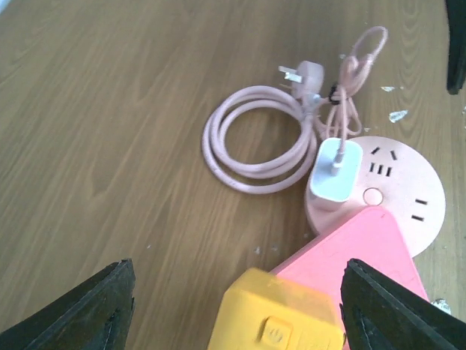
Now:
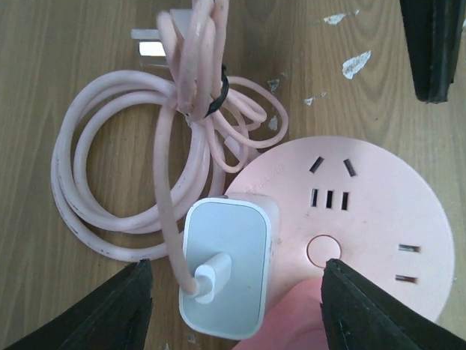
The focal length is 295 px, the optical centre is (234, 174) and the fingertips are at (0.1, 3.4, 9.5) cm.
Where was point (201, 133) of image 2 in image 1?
[310, 125]
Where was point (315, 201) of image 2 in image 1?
[372, 169]
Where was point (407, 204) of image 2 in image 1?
[423, 179]
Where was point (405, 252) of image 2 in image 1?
[419, 203]
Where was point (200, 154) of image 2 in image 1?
[307, 136]
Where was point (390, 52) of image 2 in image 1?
[419, 113]
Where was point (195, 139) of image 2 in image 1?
[307, 127]
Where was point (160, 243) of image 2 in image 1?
[269, 185]
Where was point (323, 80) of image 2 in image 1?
[376, 120]
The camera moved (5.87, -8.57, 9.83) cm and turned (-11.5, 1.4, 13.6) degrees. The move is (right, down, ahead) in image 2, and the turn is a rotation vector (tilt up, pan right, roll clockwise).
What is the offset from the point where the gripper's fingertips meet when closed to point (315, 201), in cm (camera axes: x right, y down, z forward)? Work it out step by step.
Same point in image 1: (372, 169)
Lens distortion: small
Without the rotation = (372, 169) rotated by (11.5, -1.4, -13.6) degrees = (356, 77)
Shift in y = 77 − 201 = -124 px
Pixels from centre = 77 − 174 = -97 px
Depth = (focal length × move down − pixels from centre × move ahead) ÷ shift = (295 × (-8.57) − (-97) × 9.83) ÷ (-124) = (-2528.15 − (-953.51)) ÷ (-124) = -1574.64 ÷ (-124) = 12.7 cm
Right of the camera = (x − centre x) × depth ÷ focal length = (315 − 234) × 12.7 ÷ 295 = 3.5 cm
Down from the camera = (y − centre y) × depth ÷ focal length = (201 − 174) × 12.7 ÷ 295 = 1.2 cm
From the fingertips = (right, down, depth) − fingertips = (3.5, 1.2, 12.7) − (0.1, 3.4, 9.5) = (3.4, -2.2, 3.2) cm
Is that point where the fingertips would close? no
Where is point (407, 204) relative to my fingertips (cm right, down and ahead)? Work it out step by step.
Same point in image 1: (423, 179)
Lens distortion: small
Without the rotation = (423, 179) rotated by (11.5, -1.4, -13.6) degrees = (408, 75)
Shift in y = 75 − 204 = -129 px
Pixels from centre = 75 − 174 = -99 px
Depth = (focal length × move down − pixels from centre × move ahead) ÷ shift = (295 × (-8.57) − (-99) × 9.83) ÷ (-129) = (-2528.15 − (-973.17)) ÷ (-129) = -1554.98 ÷ (-129) = 12.1 cm
Right of the camera = (x − centre x) × depth ÷ focal length = (407 − 234) × 12.1 ÷ 295 = 7.1 cm
Down from the camera = (y − centre y) × depth ÷ focal length = (204 − 174) × 12.1 ÷ 295 = 1.2 cm
From the fingertips = (right, down, depth) − fingertips = (7.1, 1.2, 12.1) − (0.1, 3.4, 9.5) = (7.0, -2.2, 2.6) cm
Is that point where the fingertips would close? no
